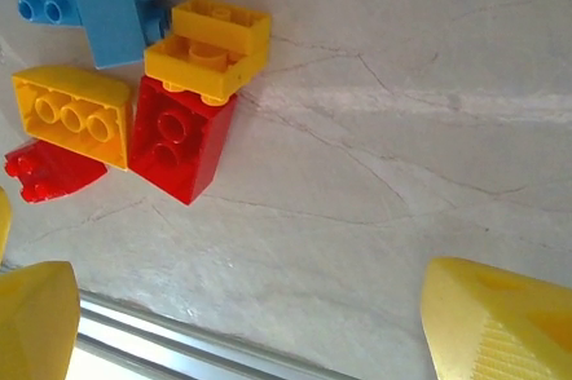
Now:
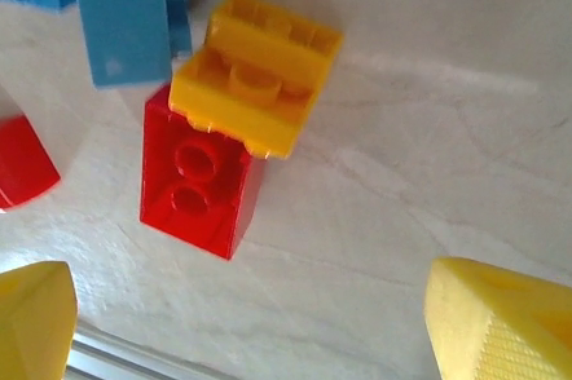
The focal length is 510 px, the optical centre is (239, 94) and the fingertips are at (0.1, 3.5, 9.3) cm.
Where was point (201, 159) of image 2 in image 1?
[176, 125]
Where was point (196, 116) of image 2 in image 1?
[165, 82]
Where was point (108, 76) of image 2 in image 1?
[105, 62]
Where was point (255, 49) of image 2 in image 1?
[204, 30]
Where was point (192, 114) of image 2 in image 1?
[162, 81]
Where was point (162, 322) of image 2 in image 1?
[198, 296]
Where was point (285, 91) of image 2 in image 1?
[230, 59]
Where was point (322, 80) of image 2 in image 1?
[251, 46]
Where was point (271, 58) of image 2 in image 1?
[215, 36]
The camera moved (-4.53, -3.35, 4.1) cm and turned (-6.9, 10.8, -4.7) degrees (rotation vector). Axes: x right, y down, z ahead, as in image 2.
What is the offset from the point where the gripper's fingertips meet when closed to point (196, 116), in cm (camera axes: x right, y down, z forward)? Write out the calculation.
Match in image 1: (165, 82)
Lens distortion: small
Corrected for the turn = (165, 82) rotated by (6.9, -10.8, 4.7) degrees = (65, 7)
Shift in x = 65 - 196 = -131 px
Pixels from centre = 65 - 239 = -174 px
Depth = (focal length · move right - pixels from centre · move ahead) / shift = (510 · (-4.53) - (-174) · 4.1) / (-131) = (-2310.3 - (-713.4)) / (-131) = -1596.9 / (-131) = 12.2 cm
Right of the camera = (x - centre x) · depth / focal length = (196 - 239) · 12.2 / 510 = -1.0 cm
Down from the camera = (y - centre y) · depth / focal length = (116 - 94) · 12.2 / 510 = 0.5 cm
From the fingertips = (right, down, depth) - fingertips = (-1.0, 0.5, 12.2) - (0.1, 3.5, 9.3) = (-1.1, -3.0, 2.9) cm
Is that point where the fingertips would close? no
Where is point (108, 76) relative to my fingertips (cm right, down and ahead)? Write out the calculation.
Match in image 1: (105, 62)
Lens distortion: small
Corrected for the turn = (105, 62) rotated by (6.9, -10.8, 4.7) degrees = (-2, -21)
Shift in x = -2 - 108 = -110 px
Pixels from centre = -2 - 239 = -241 px
Depth = (focal length · move right - pixels from centre · move ahead) / shift = (510 · (-4.53) - (-241) · 4.1) / (-110) = (-2310.3 - (-988.1)) / (-110) = -1322.2 / (-110) = 12.0 cm
Right of the camera = (x - centre x) · depth / focal length = (108 - 239) · 12.0 / 510 = -3.1 cm
Down from the camera = (y - centre y) · depth / focal length = (76 - 94) · 12.0 / 510 = -0.4 cm
From the fingertips = (right, down, depth) - fingertips = (-3.1, -0.4, 12.0) - (0.1, 3.5, 9.3) = (-3.2, -3.9, 2.7) cm
Is that point where the fingertips would close? no
